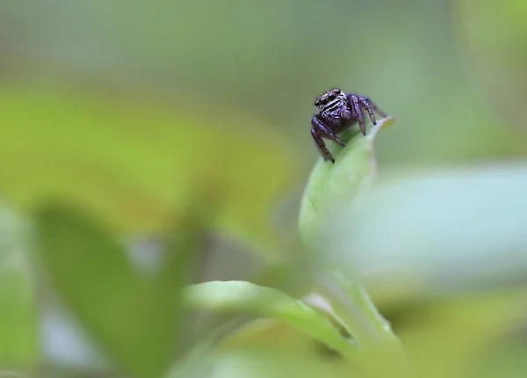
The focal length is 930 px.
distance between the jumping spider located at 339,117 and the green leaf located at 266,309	1.2 in
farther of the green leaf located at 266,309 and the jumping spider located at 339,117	The jumping spider
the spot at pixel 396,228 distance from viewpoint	2.8 in
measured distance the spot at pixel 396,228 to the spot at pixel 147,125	2.4 in
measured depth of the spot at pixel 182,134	5.0 in
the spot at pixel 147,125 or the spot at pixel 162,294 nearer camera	The spot at pixel 162,294
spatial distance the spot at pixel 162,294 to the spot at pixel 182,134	2.1 in
